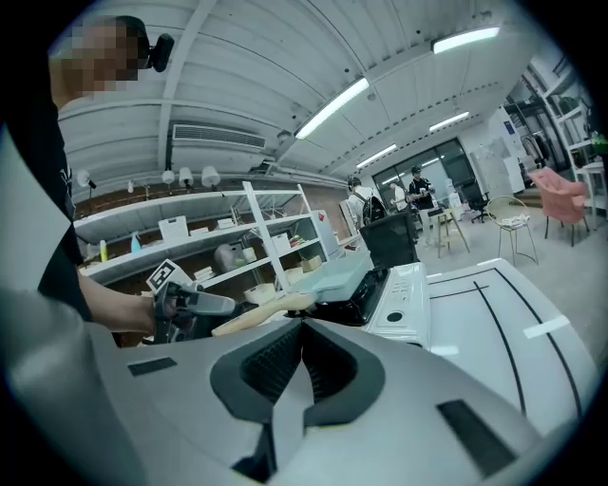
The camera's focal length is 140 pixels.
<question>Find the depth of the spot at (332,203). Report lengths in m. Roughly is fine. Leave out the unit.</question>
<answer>4.3</answer>
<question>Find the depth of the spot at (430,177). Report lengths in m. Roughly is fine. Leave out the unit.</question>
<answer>3.4</answer>
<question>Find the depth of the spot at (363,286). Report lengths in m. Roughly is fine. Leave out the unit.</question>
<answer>0.3</answer>
